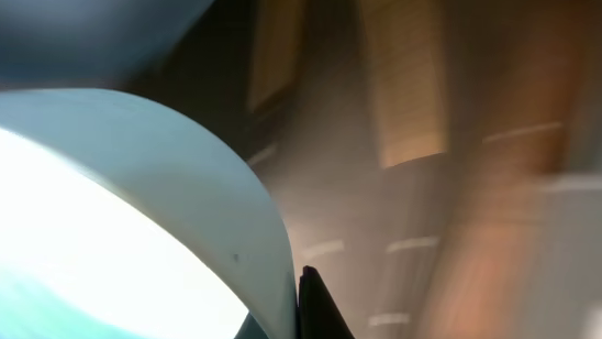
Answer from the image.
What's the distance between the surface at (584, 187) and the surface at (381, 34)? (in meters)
About 0.109 m apart.

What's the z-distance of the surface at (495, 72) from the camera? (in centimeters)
17.9 cm or so.

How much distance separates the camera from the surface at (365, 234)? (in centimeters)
It's 20.1 cm away.

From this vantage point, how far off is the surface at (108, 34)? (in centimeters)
Its depth is about 17.0 cm.

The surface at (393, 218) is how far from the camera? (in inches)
The surface at (393, 218) sits about 7.9 in away.

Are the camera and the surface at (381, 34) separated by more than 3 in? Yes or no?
yes

